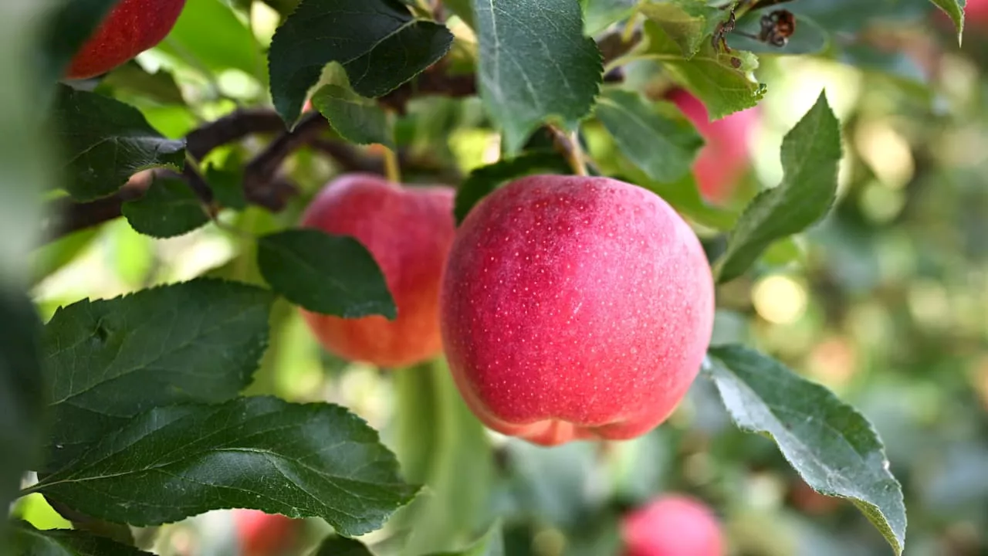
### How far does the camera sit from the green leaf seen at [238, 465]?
About 36.3 cm.

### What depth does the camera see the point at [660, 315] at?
About 38.5 cm.

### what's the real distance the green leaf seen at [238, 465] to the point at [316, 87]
About 10.5 cm.

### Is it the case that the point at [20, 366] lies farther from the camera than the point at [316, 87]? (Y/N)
N.

